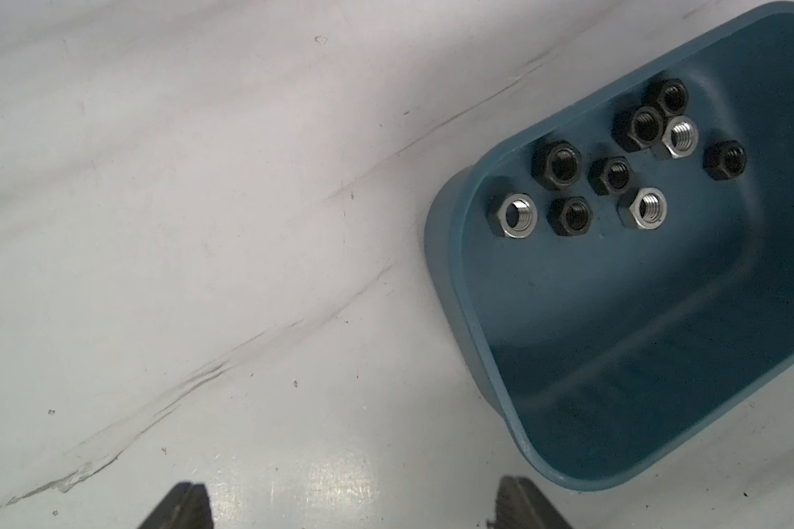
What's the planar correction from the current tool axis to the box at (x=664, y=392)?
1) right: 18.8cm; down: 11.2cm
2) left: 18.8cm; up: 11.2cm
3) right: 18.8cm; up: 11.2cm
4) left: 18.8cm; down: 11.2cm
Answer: 1
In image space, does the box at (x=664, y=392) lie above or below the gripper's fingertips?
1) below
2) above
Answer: 2
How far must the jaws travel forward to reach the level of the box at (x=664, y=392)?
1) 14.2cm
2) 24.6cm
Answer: 1
